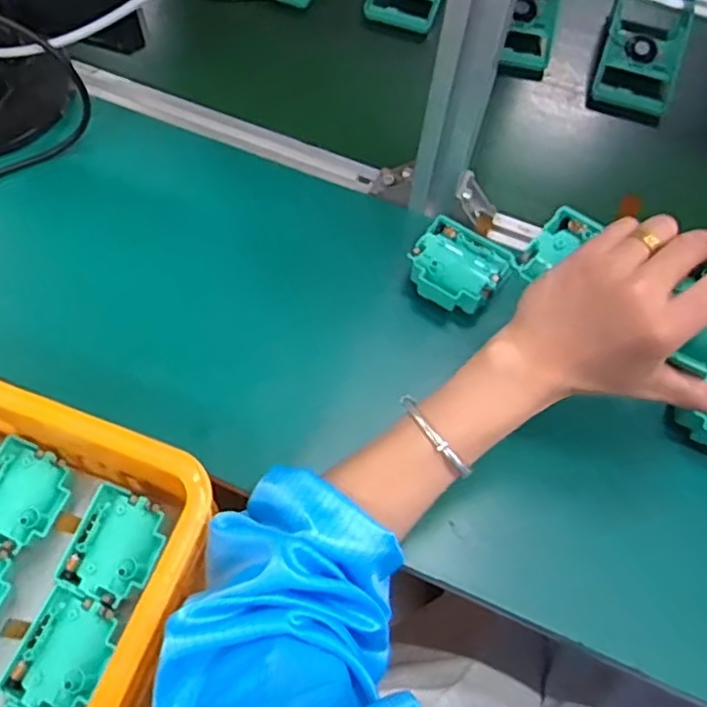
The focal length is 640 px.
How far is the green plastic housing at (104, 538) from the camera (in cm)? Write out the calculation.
Edges: (142, 495), (91, 597)
Actual size ≈ 8.2 cm
Apparent size = sqrt((142 - 91)^2 + (597 - 495)^2) = 114 px
Distance from the camera = focal length * actual size / apparent size = 640 * 8.2 / 114 = 46.0 cm
